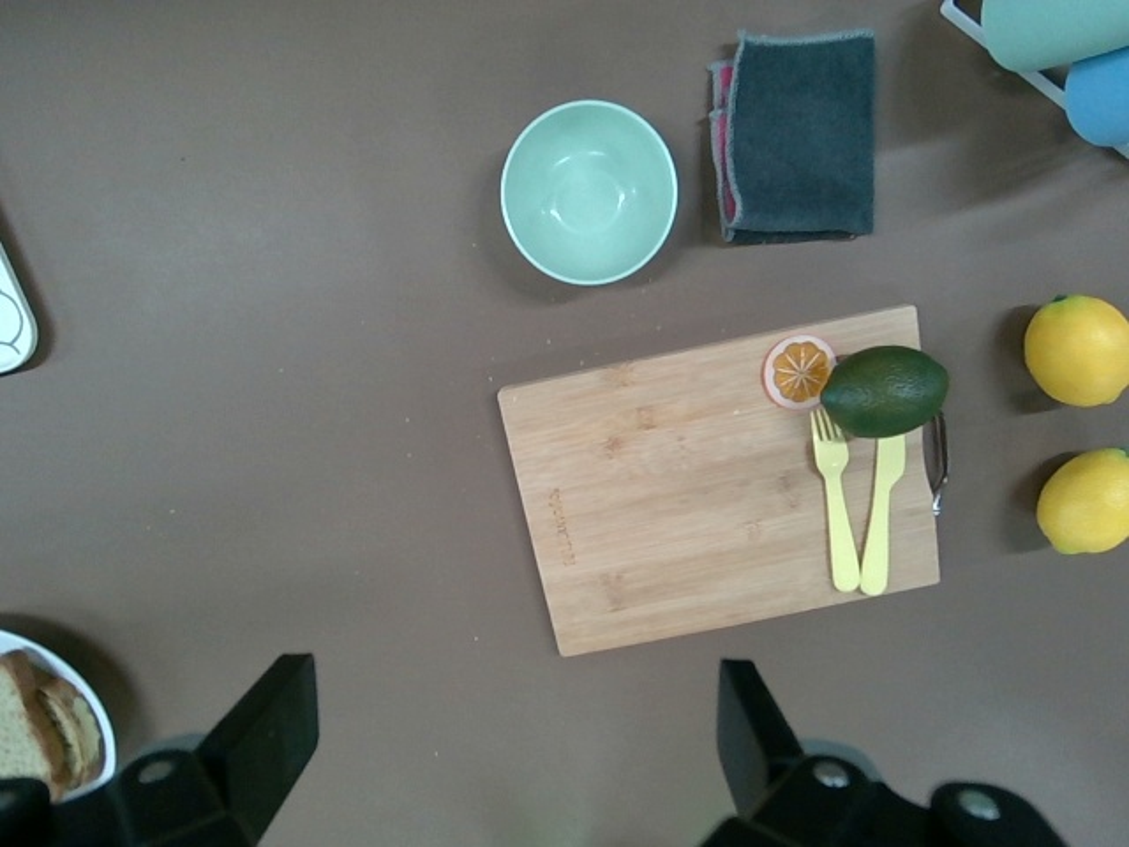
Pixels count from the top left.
Not the length, the width: how wide is the green bowl at (588, 189)? I need it in centimeters.
Answer:
Around 12.1 centimetres
What's the camera depth reading for the green bowl at (588, 189)? I need it in centimeters.
Answer:
Around 50.0 centimetres
Who's farther from the camera here, the wooden cutting board at (706, 486) or the avocado at (884, 390)?
Answer:
The wooden cutting board
